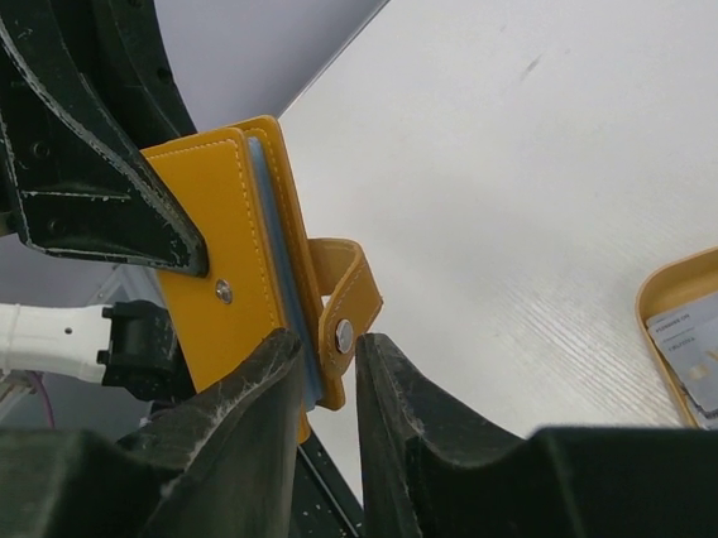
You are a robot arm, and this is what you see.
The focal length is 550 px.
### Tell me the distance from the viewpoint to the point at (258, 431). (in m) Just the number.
0.077

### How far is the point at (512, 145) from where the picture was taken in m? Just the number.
0.561

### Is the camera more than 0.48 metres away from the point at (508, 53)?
yes

